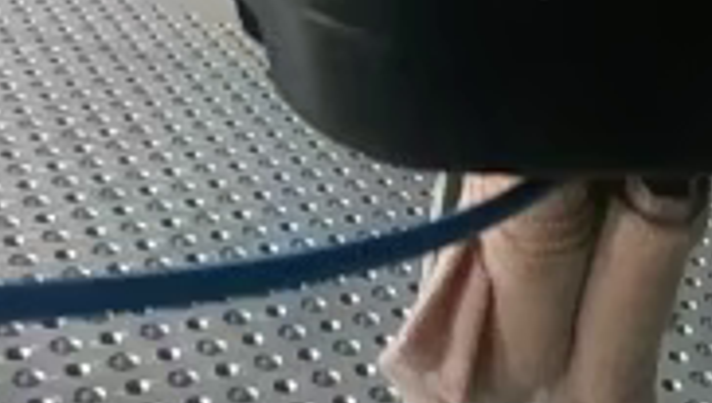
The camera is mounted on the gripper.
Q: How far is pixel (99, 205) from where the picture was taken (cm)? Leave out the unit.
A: 48.3
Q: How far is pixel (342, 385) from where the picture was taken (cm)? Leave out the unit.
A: 39.2
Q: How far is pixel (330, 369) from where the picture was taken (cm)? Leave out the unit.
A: 40.0
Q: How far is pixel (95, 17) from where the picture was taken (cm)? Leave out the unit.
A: 66.8
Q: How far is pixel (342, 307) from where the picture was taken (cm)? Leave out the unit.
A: 43.5
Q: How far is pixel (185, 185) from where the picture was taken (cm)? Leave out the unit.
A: 50.8
